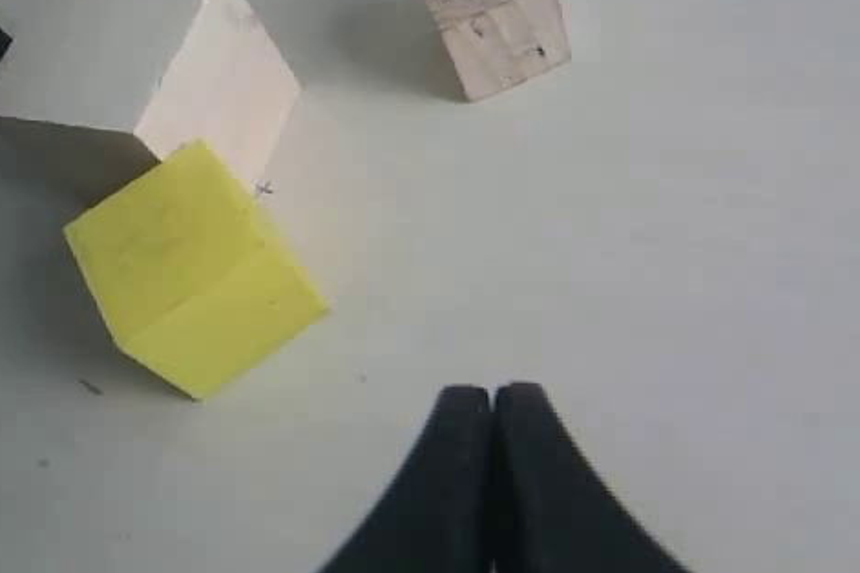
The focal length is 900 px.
### Pushing the large pale wooden cube located at (146, 75) from its left side in the image, would it travel toward the edge or the middle of the photo?
the middle

### To keep a tool well away from the medium wooden cube located at (488, 2), on which side of the yellow cube located at (192, 270) should it wait, right or left in the image?
left

### If the gripper slid straight sideways into the large pale wooden cube located at (146, 75), which side of the large pale wooden cube located at (146, 75), as the camera sees it, would not take the hit, right or left?
left

### Ranking the objects by how close they appear to the image's bottom edge, closest first, does the yellow cube located at (192, 270) rank above the medium wooden cube located at (488, 2)?
yes

### If horizontal pixel positions are counted from the image's left edge, is the yellow cube located at (192, 270)'s value smaller or larger than the gripper's?
smaller

